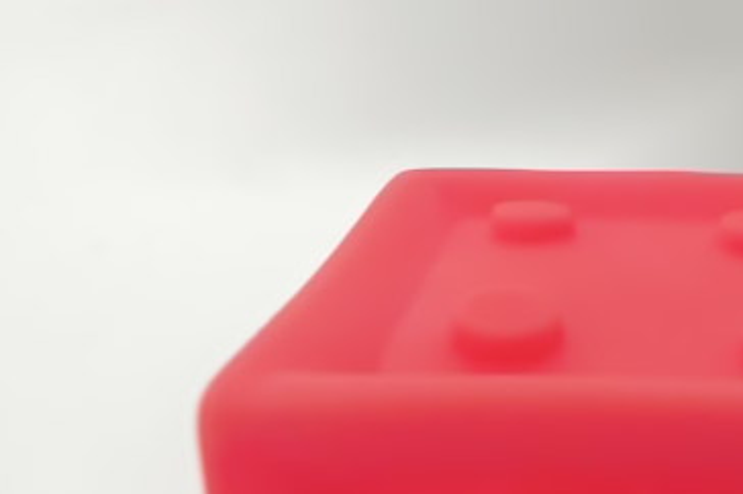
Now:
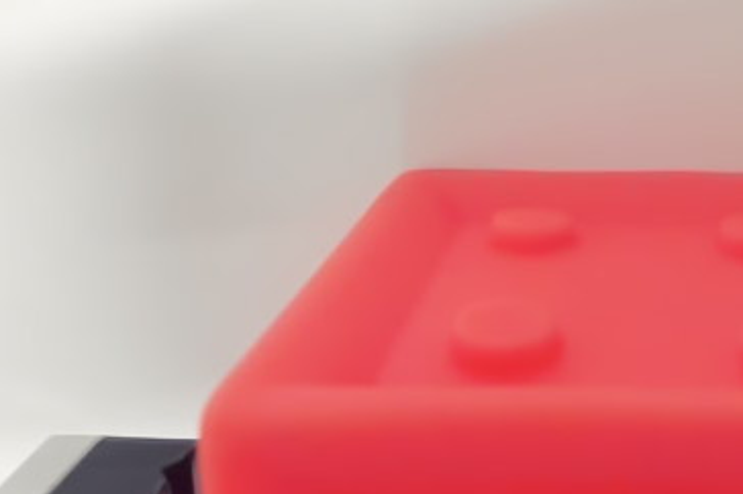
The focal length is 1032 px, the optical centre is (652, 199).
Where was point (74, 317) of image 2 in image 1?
[295, 149]
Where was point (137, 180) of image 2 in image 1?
[338, 63]
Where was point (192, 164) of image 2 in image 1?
[372, 53]
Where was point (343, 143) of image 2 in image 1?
[462, 41]
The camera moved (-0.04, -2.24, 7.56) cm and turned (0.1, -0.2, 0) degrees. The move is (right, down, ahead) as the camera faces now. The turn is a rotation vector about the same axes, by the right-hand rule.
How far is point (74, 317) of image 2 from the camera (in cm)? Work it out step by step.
In image 1: (295, 149)
Lens distortion: small
Corrected for the turn = (295, 149) rotated by (-0.1, 0.2, 0) degrees = (299, 151)
Disparity in x = 299 - 74 = 225 px
Pixels from centre = 299 - 652 = -353 px
Depth = (focal length * move right - pixels from centre * move ahead) / disparity = (1032 * (-0.04) - (-353) * 7.56) / 225 = (-41.28 - (-2668.68)) / 225 = 2627.4 / 225 = 11.7 cm
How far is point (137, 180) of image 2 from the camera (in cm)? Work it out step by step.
In image 1: (338, 63)
Lens distortion: small
Corrected for the turn = (338, 63) rotated by (-0.1, 0.2, 0) degrees = (342, 65)
Disparity in x = 342 - 137 = 205 px
Pixels from centre = 342 - 652 = -310 px
Depth = (focal length * move right - pixels from centre * move ahead) / disparity = (1032 * (-0.04) - (-310) * 7.56) / 205 = (-41.28 - (-2343.6)) / 205 = 2302.32 / 205 = 11.2 cm
